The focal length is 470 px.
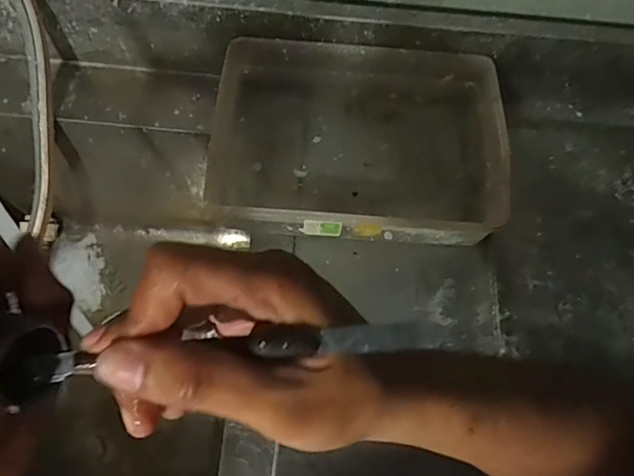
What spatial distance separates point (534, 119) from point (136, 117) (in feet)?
1.489

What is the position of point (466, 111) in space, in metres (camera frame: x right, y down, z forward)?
(0.165, -0.140, 0.519)

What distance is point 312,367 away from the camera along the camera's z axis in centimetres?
17.2

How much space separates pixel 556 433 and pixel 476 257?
25.2 cm

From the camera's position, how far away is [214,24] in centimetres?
47.1

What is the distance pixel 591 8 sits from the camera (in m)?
0.471

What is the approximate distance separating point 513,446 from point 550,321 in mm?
227

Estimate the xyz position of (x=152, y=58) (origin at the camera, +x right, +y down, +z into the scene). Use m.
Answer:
(-0.182, -0.198, 0.519)

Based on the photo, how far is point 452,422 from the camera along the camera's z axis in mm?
211

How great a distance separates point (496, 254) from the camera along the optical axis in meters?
0.449

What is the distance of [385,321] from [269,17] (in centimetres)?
31.6

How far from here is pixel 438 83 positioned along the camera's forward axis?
518 mm

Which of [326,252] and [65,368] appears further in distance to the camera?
[326,252]

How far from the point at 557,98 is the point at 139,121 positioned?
469 mm

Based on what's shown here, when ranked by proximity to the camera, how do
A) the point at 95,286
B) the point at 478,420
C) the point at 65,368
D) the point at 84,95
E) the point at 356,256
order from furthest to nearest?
the point at 95,286
the point at 84,95
the point at 356,256
the point at 478,420
the point at 65,368

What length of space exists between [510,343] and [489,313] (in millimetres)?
37

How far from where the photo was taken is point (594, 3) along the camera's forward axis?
0.466 meters

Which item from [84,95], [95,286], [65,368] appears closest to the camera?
[65,368]

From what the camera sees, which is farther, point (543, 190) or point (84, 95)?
point (84, 95)

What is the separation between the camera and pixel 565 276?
1.455 ft

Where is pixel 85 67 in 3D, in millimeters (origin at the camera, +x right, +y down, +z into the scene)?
(-264, -194, 536)

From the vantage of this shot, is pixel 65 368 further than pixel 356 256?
No

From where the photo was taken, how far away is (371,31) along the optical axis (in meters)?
0.468
